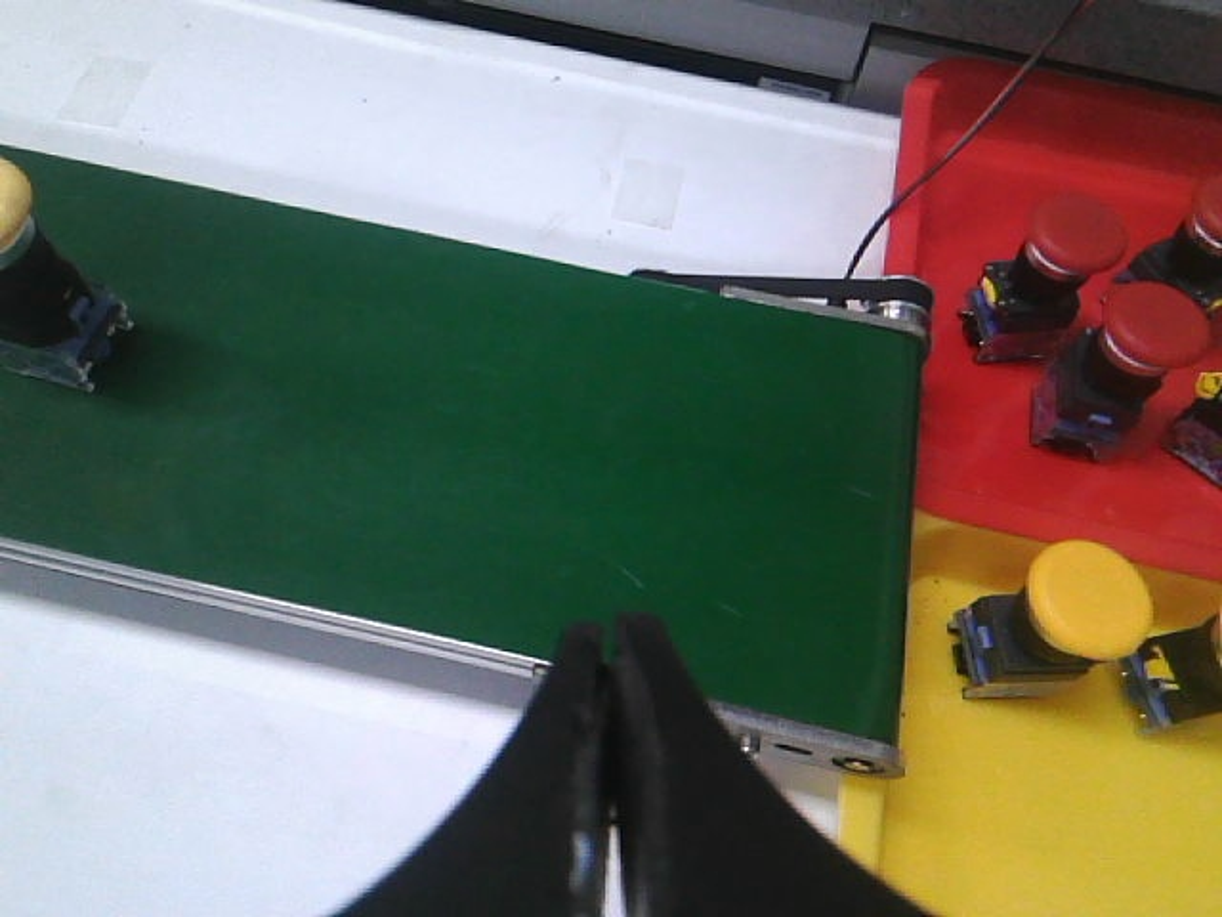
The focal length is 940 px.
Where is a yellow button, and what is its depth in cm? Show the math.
Location: (1089, 597)
Edge pixels: (1028, 600), (1150, 600)
Apparent size = 1150 - 1028 = 122 px
Physical size ≈ 3.7 cm
Distance from the camera = focal length · physical size / apparent size = 940 · 3.7 / 122 = 28.5 cm
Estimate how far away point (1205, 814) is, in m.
0.338
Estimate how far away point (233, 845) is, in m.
0.320
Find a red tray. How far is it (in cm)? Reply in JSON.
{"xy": [1121, 144], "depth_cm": 46.9}
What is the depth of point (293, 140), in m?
0.471
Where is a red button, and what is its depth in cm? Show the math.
Location: (1079, 234)
Edge pixels: (1044, 200), (1109, 265)
Apparent size = √((1109 - 1044)² + (265 - 200)²) = 92 px
Physical size ≈ 3.5 cm
Distance from the camera = focal length · physical size / apparent size = 940 · 3.5 / 92 = 35.8 cm
